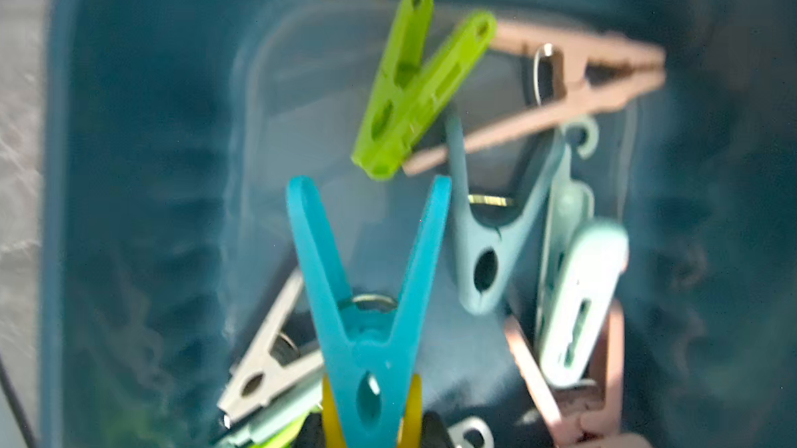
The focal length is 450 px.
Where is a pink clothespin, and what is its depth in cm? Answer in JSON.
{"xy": [581, 48], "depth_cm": 12.8}
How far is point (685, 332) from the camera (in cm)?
12.1
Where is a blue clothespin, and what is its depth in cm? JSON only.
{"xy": [381, 381], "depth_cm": 7.9}
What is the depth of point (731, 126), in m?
0.109
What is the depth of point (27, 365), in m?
0.180
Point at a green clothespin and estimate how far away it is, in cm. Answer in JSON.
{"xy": [411, 93], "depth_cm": 13.6}
